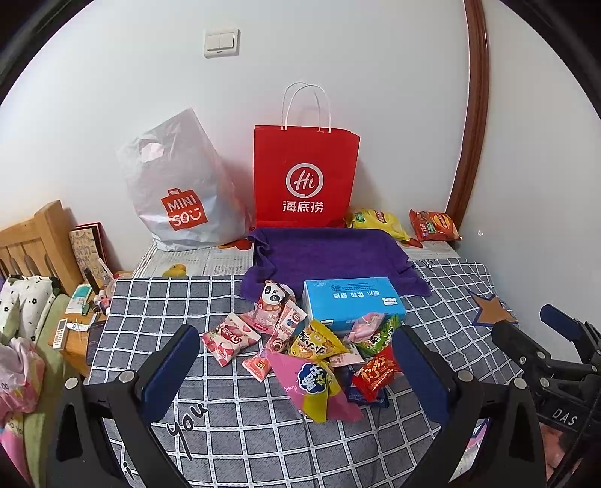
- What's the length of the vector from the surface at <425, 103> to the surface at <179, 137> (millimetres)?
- 673 millimetres
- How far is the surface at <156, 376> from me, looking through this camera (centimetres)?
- 6.3 centimetres
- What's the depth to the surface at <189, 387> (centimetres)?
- 25.8 centimetres
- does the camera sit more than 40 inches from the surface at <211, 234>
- No
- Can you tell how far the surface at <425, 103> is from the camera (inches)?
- 19.6 inches
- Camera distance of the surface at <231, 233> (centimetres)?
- 53.5 centimetres
